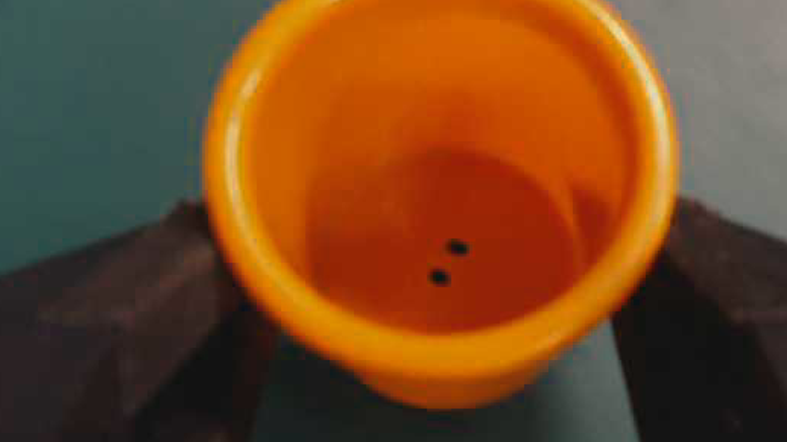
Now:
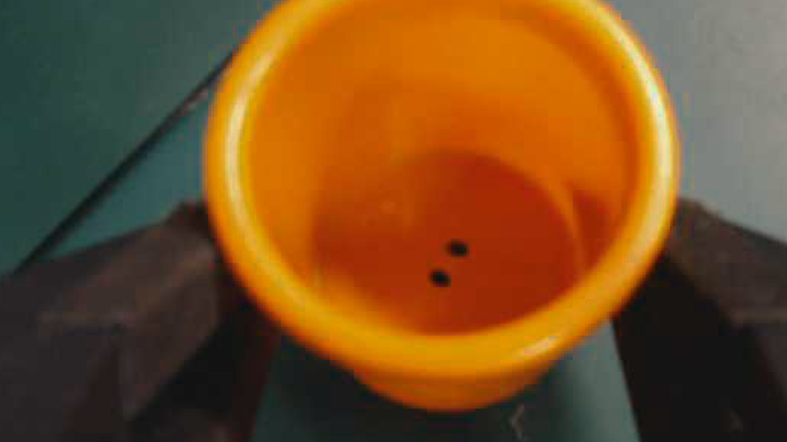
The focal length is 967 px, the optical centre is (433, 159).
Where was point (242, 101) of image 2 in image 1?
moved
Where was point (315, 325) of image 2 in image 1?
moved
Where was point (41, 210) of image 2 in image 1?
out of view
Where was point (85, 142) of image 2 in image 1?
out of view
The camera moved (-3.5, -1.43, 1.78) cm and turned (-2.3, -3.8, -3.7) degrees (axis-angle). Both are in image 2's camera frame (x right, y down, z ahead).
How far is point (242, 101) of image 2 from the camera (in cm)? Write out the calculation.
In image 1: it moved, so can't triangulate
Depth ≈ 11.3 cm
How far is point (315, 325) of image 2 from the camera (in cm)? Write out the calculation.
In image 1: it moved, so can't triangulate
Depth ≈ 10.2 cm
